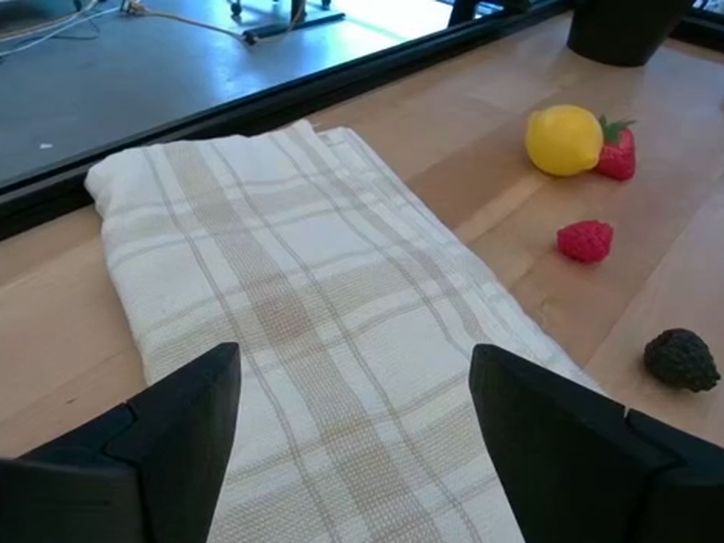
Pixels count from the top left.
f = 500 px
Seen from the wrist camera, is moving the lemon toward the cloth at pixel x=281, y=253 a move to the right or to the left? -> Left.
When the strawberry at pixel x=615, y=166 is moved to the cloth at pixel x=281, y=253, does it go right or left in the photo? -> Left.
Toward the cloth at pixel x=281, y=253, does the strawberry at pixel x=615, y=166 need to move up or down in the image? -> Down.
Moving forward 0.1 m, would the gripper's fingertips stop short of the lemon? (Y/N) -> Y.
